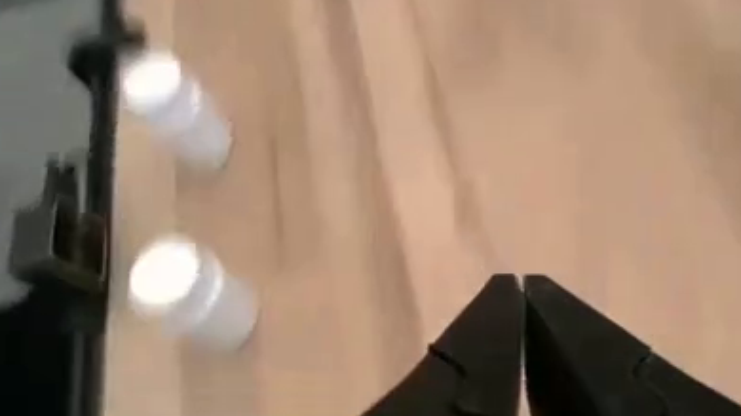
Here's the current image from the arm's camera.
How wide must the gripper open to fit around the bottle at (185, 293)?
43 mm
